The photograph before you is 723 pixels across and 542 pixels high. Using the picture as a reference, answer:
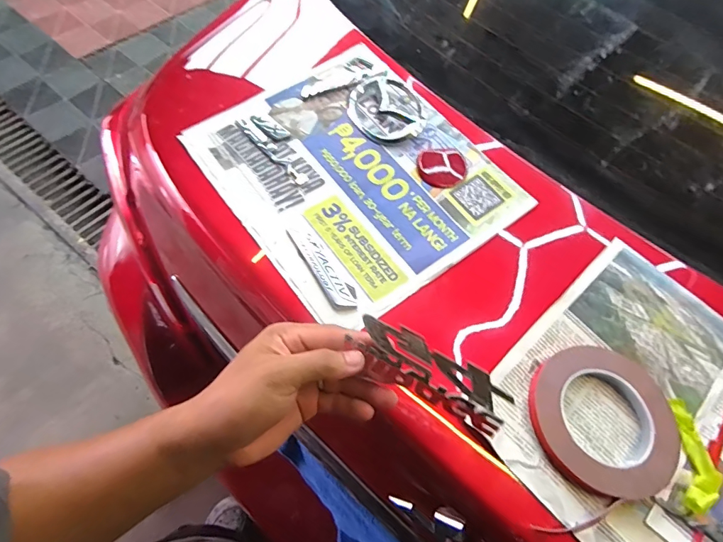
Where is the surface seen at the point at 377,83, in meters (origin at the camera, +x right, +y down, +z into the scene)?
(0.019, -0.238, 0.537)

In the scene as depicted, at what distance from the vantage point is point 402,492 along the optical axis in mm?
436

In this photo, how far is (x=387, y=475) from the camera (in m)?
0.445

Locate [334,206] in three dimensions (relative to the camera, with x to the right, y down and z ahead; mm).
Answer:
(-31, -71, 462)

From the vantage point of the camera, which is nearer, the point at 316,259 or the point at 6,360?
the point at 316,259

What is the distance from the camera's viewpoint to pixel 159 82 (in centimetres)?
53.3

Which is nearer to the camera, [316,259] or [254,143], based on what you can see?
[316,259]

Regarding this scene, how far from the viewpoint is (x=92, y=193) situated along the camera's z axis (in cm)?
180.1

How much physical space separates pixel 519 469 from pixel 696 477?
15.0 cm

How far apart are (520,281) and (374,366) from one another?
0.210 m

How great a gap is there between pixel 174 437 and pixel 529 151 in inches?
19.51

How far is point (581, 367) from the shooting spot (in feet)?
1.329

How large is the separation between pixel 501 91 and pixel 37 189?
6.793ft

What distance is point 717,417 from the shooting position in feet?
1.361

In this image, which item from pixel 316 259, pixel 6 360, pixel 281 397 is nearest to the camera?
pixel 281 397

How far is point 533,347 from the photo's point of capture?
41.8 centimetres

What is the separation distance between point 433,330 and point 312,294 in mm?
121

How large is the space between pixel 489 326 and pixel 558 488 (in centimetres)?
14.3

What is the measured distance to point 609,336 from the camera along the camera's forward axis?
436 millimetres

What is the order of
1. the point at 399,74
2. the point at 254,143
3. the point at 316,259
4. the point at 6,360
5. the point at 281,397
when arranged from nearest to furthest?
the point at 281,397
the point at 316,259
the point at 254,143
the point at 399,74
the point at 6,360

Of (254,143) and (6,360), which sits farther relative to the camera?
(6,360)

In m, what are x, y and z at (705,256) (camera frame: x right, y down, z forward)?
(0.382, -0.016, 0.507)

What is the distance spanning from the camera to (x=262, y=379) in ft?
0.912
